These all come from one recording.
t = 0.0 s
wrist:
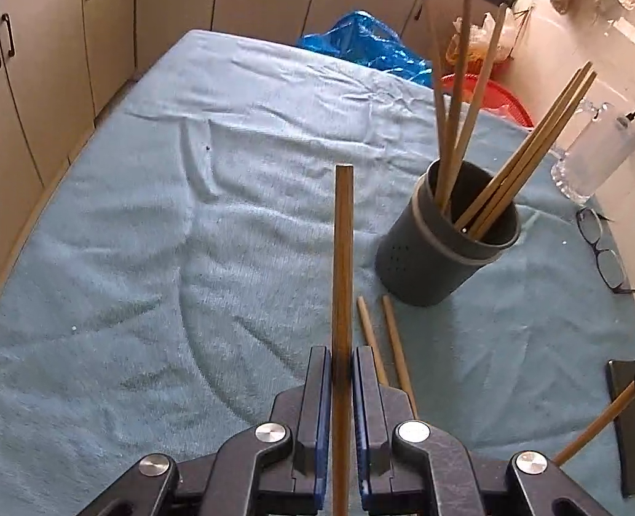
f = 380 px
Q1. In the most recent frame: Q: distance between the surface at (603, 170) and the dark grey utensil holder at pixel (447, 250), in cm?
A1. Around 39.9 cm.

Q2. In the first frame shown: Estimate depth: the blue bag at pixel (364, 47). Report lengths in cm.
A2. It's roughly 77.7 cm from the lens.

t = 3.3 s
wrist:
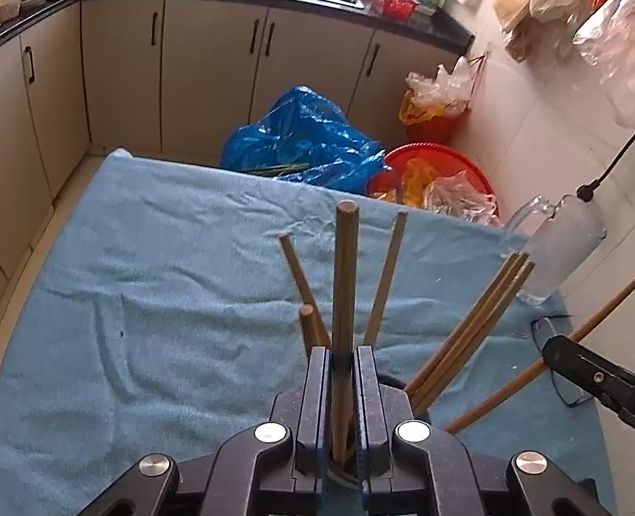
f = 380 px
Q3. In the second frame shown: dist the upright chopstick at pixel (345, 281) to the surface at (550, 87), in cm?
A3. approx 87.9 cm

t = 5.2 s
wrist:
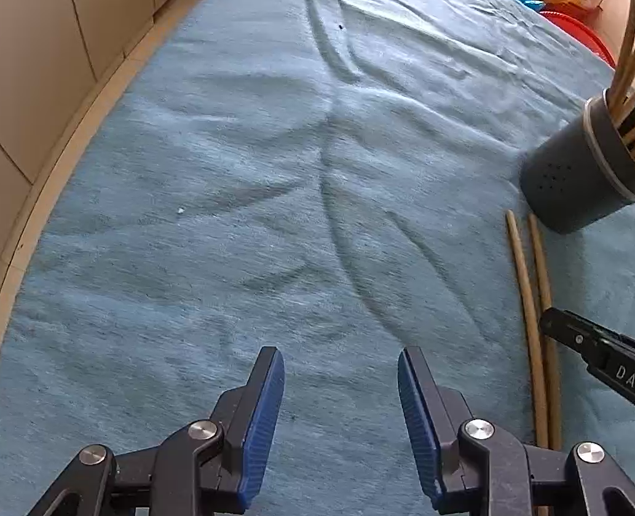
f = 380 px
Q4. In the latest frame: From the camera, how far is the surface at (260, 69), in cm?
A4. Estimated at 24.1 cm.

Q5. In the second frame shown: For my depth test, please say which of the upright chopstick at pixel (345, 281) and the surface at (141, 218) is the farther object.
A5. The surface at (141, 218).

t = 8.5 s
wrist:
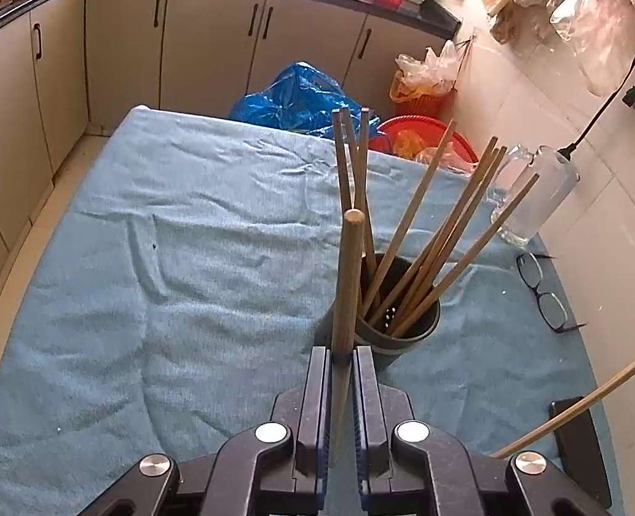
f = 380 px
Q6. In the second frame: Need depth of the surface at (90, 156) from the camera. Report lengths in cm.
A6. Its depth is about 145.7 cm.

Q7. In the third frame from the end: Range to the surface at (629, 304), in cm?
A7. That's 46.8 cm.

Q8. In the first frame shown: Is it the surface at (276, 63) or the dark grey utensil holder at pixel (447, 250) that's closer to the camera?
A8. The dark grey utensil holder at pixel (447, 250) is closest.

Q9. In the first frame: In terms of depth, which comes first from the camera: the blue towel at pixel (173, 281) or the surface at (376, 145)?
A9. It's the blue towel at pixel (173, 281).

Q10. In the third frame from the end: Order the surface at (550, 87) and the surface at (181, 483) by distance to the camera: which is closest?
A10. Going with the surface at (181, 483).

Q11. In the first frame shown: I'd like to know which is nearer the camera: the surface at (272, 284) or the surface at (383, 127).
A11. It looks like the surface at (272, 284) is nearer.

